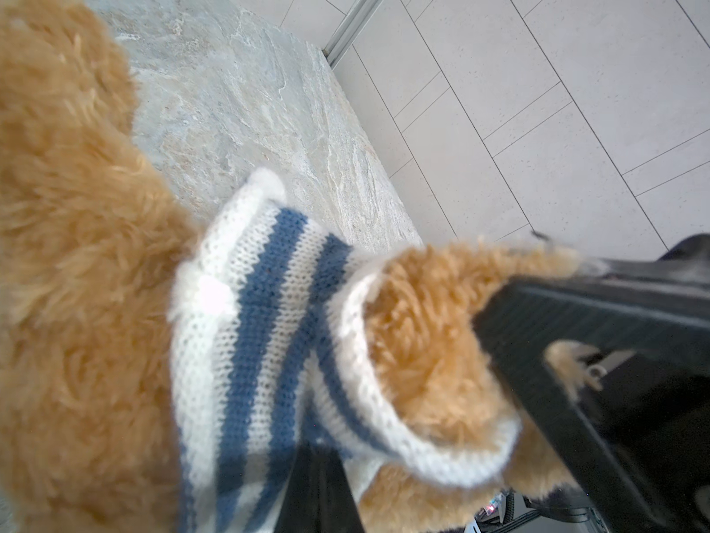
1. Checking: how far is pixel x=267, y=41 from my camera right now? I need it in meters. Leave out the unit.
0.537
2. I'd like to know the distance between pixel x=333, y=455 and pixel x=98, y=329. I need it in meters. Leave out the unit.
0.070
3. Depth-wise, pixel x=79, y=177 or pixel x=568, y=77: which comes first?
pixel x=79, y=177
4. Check whether the distance from the camera to pixel x=652, y=80 exceeds 0.3 meters.
Yes
5. what depth is pixel x=319, y=444 at
I need it in meters. Leave out the unit.
0.078
